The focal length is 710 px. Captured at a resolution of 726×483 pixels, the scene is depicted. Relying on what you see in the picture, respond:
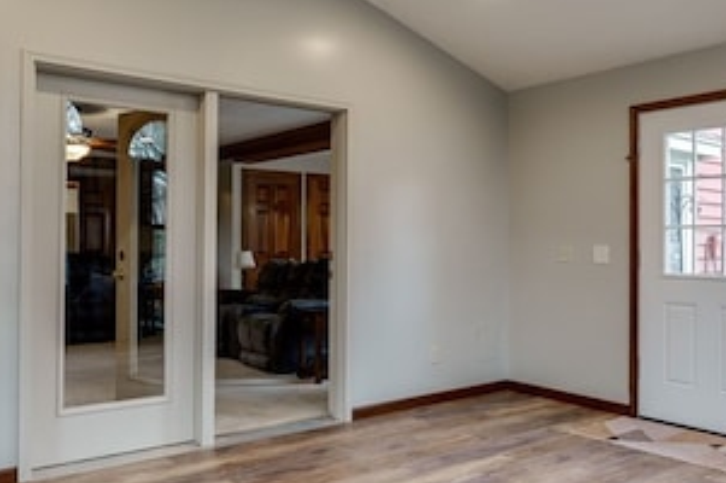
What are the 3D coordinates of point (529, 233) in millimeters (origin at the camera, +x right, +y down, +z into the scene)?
(1288, -67, 5465)

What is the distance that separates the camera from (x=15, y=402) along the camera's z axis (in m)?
3.43

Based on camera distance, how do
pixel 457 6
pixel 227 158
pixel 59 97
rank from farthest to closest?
1. pixel 227 158
2. pixel 457 6
3. pixel 59 97

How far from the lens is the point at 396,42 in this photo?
491 cm

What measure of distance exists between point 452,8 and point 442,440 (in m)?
2.72

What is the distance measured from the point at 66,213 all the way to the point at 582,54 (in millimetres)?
3418

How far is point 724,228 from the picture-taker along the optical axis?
4333 millimetres

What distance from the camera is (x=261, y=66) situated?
167 inches

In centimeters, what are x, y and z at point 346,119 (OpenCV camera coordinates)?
(-11, -80, 464)

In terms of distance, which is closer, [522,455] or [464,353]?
[522,455]

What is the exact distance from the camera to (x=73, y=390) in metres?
3.71

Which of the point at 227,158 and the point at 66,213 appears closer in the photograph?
the point at 66,213

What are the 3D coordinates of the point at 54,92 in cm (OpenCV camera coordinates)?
(-158, -76, 365)

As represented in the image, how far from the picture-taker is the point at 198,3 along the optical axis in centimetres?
400

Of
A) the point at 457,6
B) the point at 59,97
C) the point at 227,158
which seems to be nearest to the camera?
the point at 59,97

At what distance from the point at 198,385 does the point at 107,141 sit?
1457mm

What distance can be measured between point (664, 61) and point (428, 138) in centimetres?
164

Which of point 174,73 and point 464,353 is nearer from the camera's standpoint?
point 174,73

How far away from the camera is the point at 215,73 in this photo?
4058mm

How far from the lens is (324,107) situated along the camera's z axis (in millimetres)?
4557

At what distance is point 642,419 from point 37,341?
146 inches

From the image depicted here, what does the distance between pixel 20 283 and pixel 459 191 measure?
305 centimetres

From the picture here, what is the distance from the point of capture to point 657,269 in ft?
15.2
